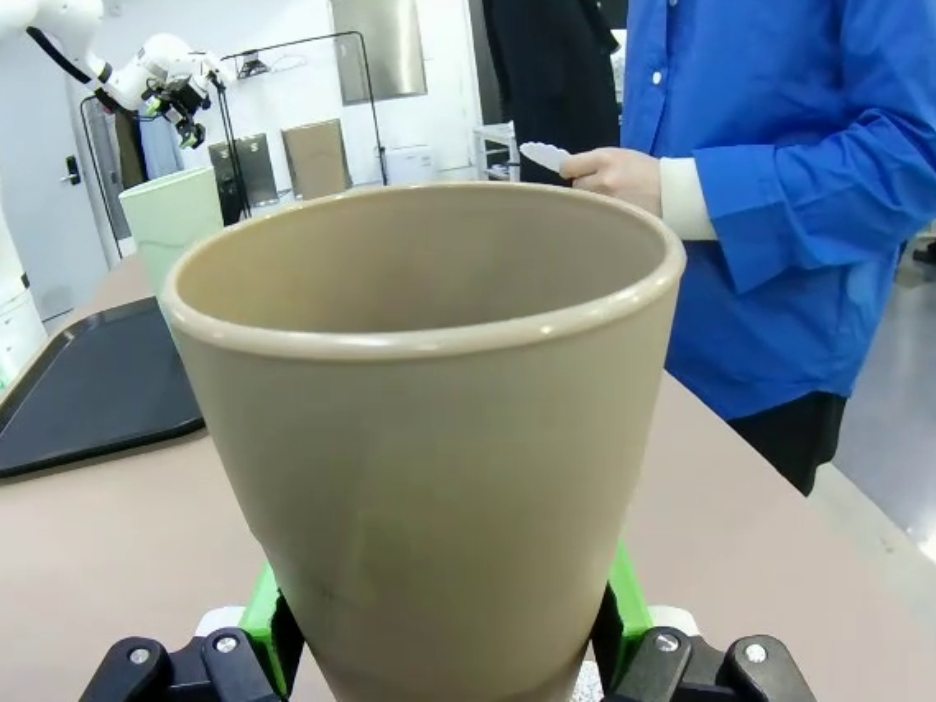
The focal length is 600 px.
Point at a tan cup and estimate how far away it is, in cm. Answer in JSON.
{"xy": [425, 364], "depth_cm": 5.9}
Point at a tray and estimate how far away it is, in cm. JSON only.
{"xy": [107, 392], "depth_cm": 47.5}
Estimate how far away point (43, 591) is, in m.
0.27
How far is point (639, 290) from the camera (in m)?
0.07
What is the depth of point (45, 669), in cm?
22.2
